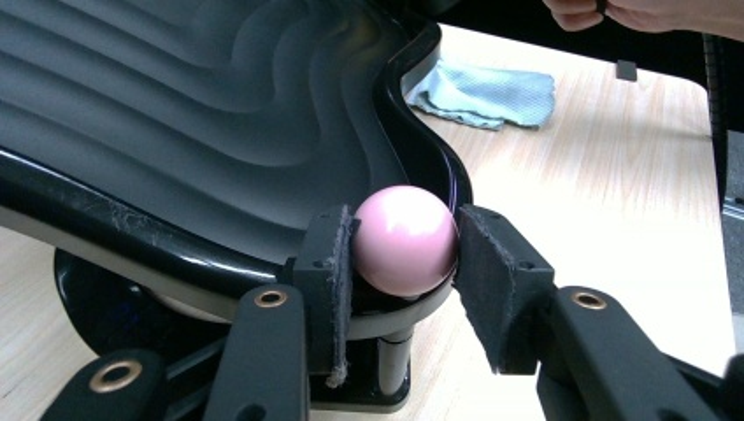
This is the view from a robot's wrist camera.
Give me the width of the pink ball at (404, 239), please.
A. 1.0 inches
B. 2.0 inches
A
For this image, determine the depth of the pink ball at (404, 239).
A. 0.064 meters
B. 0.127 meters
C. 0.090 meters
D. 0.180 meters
C
